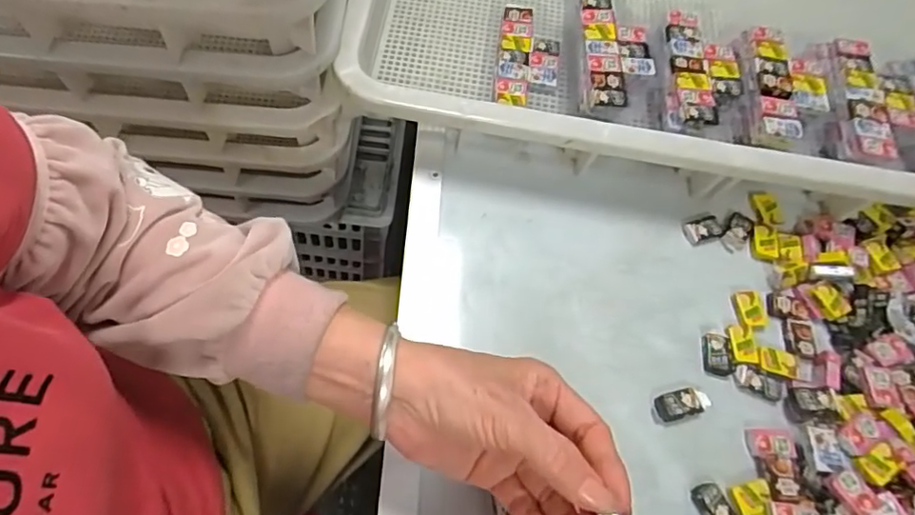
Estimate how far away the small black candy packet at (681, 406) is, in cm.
38.8
